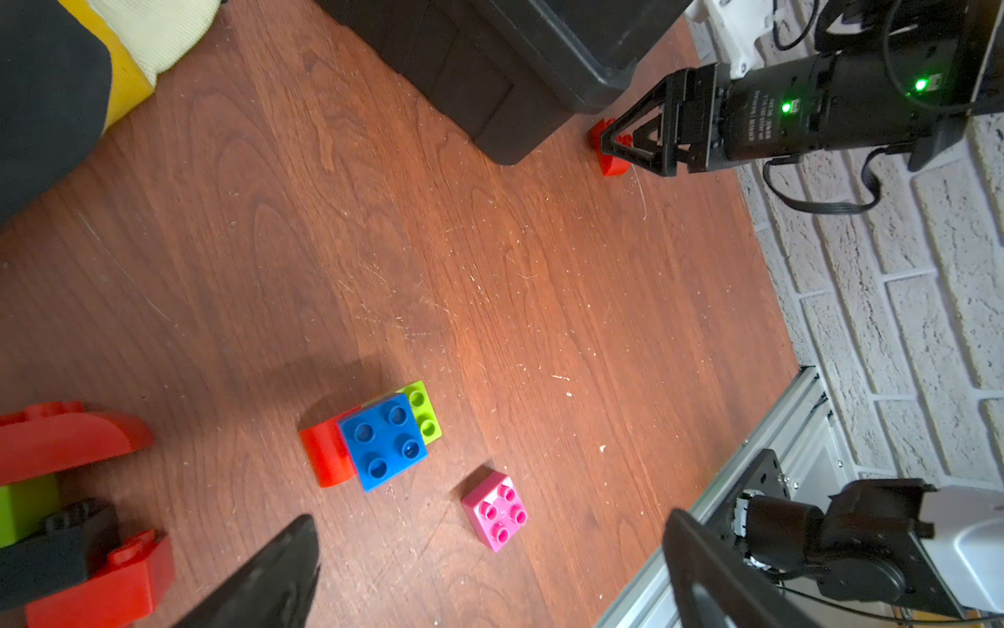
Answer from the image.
In camera coordinates, the pink brick seen at 496,510 has a depth of 0.224 m.
Edge to edge, the pink brick seen at 496,510 spans 0.038 m.
The photo places the blue brick seen at 383,441 at a depth of 0.162 m.
